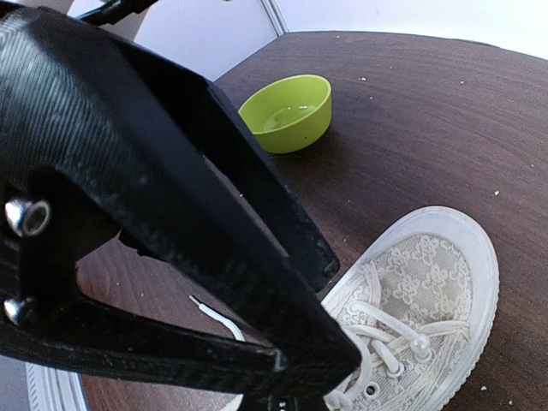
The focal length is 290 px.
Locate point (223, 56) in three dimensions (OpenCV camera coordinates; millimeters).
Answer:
(-131, -353, 631)

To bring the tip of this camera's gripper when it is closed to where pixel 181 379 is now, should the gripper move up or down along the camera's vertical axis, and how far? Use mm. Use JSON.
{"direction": "up", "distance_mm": 20}

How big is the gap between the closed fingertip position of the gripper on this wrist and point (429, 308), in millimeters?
96

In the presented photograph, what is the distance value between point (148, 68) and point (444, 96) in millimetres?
334

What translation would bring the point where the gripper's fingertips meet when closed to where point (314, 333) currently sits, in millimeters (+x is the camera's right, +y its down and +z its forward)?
(4, -33, -47)

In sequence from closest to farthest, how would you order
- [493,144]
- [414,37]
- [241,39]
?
[493,144], [414,37], [241,39]

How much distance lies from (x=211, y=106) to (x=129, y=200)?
0.209ft

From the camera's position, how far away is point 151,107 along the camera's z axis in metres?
0.04

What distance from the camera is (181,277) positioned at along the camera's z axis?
0.28 m

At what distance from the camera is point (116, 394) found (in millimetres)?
210

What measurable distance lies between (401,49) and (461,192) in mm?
306

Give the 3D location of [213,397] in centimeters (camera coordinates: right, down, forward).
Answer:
(-4.9, 14.8, 18.4)

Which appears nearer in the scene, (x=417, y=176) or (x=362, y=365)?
(x=362, y=365)

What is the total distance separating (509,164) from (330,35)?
47.8 cm

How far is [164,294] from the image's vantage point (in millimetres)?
269

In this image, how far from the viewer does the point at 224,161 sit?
0.09 meters

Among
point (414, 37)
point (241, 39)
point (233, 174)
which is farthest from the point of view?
point (241, 39)

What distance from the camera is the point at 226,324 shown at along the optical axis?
0.725 ft

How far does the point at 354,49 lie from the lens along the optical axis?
0.45 metres

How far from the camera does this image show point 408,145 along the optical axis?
264mm

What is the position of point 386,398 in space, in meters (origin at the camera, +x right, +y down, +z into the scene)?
(0.051, 0.091, 0.108)

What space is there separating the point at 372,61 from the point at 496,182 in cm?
29.1

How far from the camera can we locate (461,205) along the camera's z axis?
7.97 inches

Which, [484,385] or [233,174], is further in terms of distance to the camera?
[484,385]

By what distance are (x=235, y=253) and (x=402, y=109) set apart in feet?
1.06

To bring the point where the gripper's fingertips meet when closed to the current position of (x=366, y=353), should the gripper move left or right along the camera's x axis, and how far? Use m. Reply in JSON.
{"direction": "right", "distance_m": 0.040}

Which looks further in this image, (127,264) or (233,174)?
(127,264)
